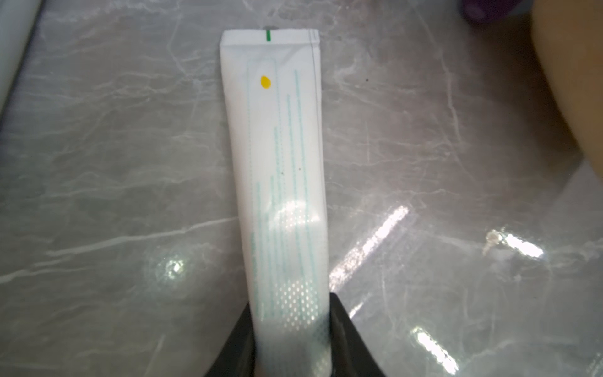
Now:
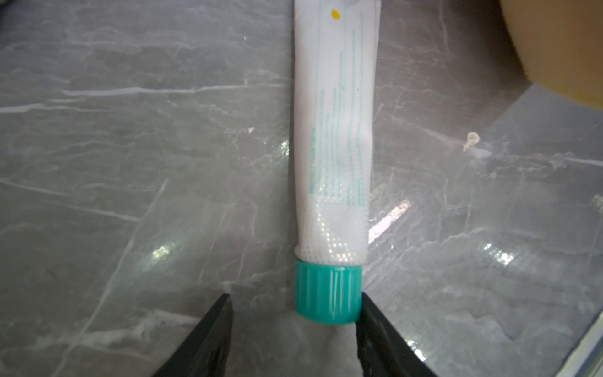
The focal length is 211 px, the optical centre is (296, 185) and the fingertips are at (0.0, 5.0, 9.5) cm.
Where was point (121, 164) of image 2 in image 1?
[113, 325]
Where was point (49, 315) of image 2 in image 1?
out of view
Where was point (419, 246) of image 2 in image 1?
[440, 371]
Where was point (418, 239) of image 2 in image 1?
[438, 364]
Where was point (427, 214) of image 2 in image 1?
[447, 333]
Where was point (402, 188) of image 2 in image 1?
[418, 308]
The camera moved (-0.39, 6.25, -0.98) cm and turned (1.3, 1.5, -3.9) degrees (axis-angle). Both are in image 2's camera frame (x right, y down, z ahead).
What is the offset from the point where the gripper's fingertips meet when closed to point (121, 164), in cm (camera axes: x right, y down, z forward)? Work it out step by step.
Same point in image 1: (113, 325)
Lens distortion: small
Corrected for the turn = (113, 325) rotated by (-1.3, -1.5, 3.9) degrees = (90, 322)
Parallax in y = 322 - 164 = 158 px
Pixels from centre = 322 - 185 = 137 px
Depth = (focal length · move down - pixels from centre · move ahead) / parallax = (211 · 6.25 - 137 · (-0.98)) / 158 = (1318.75 - (-134.26)) / 158 = 1453.01 / 158 = 9.2 cm
Right of the camera = (x - centre x) · depth / focal length = (121 - 296) · 9.2 / 211 = -7.6 cm
Down from the camera = (y - centre y) · depth / focal length = (164 - 185) · 9.2 / 211 = -0.9 cm
Offset = (right, down, depth) - fingertips = (-7.6, -0.9, 9.2) - (0.0, 5.0, 9.5) = (-7.6, -5.9, -0.3) cm
Would closing now pinch that exact spot? no
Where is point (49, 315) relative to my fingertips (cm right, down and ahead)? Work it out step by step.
Same point in image 1: out of view, so can't triangulate
Depth ≈ 8.8 cm
Right of the camera ≈ -10.4 cm
Down from the camera ≈ 5.1 cm
Offset = (right, down, depth) - fingertips = (-10.4, 5.1, 8.8) - (0.0, 5.0, 9.5) = (-10.4, 0.1, -0.7) cm
Would closing now pinch that exact spot? no
